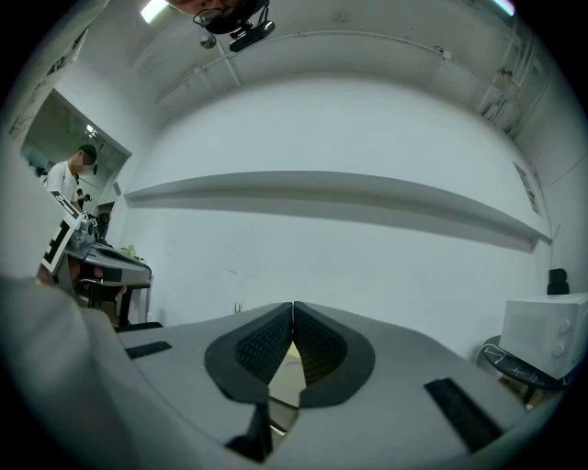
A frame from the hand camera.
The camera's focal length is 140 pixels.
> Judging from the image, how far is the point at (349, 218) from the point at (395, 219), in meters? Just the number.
0.240
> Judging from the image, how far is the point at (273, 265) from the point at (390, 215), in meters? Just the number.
0.637
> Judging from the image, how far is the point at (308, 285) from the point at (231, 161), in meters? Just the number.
0.800
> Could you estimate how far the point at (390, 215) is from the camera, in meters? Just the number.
0.611
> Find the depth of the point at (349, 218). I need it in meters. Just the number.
0.650
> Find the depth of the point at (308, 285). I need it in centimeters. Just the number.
60.4
